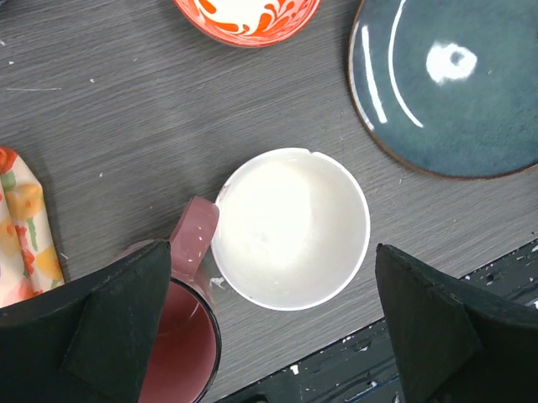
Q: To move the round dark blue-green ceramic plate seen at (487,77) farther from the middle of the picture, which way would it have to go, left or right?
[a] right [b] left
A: [a] right
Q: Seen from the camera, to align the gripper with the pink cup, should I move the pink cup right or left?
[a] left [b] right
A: [b] right
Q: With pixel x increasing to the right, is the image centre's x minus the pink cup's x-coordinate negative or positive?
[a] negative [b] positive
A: [b] positive
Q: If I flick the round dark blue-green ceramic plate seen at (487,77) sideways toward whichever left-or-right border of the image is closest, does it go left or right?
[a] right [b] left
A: [a] right
